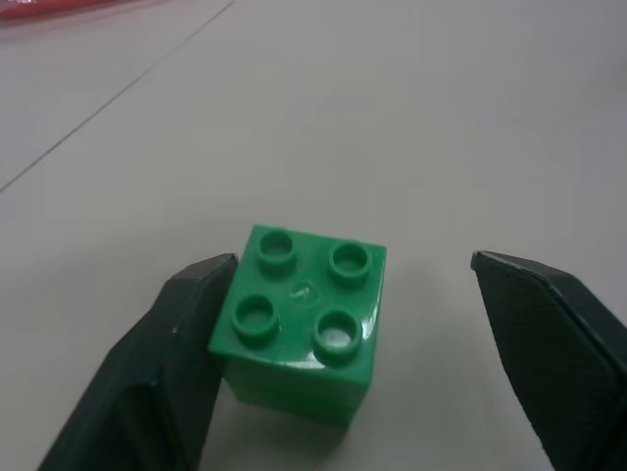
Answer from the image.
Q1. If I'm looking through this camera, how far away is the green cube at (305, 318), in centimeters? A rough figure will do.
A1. roughly 8 cm

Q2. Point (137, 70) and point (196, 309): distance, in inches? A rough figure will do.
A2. roughly 7 in

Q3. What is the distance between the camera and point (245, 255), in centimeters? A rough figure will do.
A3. roughly 9 cm

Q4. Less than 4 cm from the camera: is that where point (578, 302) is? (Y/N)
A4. N

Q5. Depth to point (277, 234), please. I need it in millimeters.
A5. roughly 88 mm

